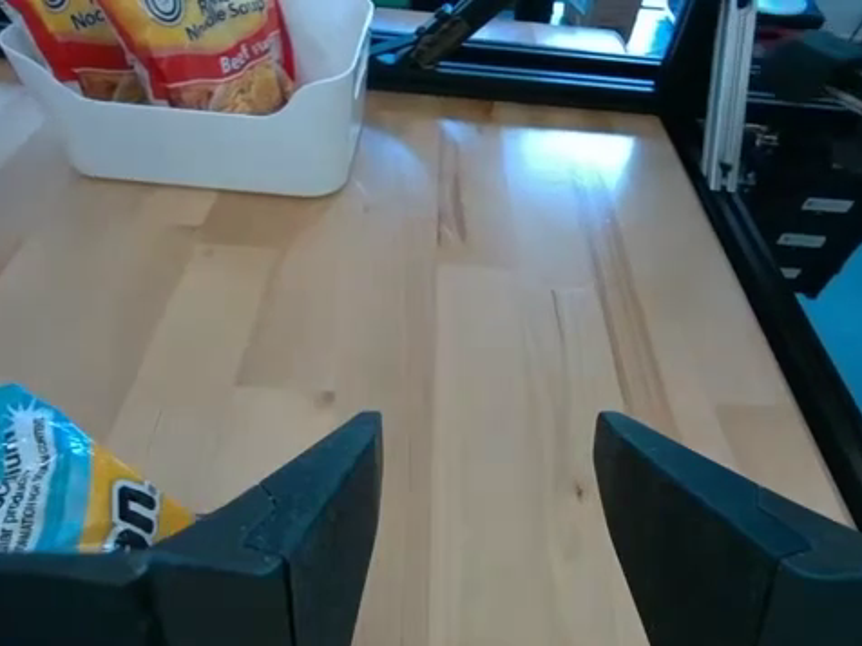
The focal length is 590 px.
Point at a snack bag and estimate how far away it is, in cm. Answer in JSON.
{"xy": [207, 46], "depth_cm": 32.8}
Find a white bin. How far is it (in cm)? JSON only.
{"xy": [285, 152], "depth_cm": 34.9}
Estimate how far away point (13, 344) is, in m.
0.282
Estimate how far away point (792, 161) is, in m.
0.521
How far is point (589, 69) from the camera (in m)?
0.511
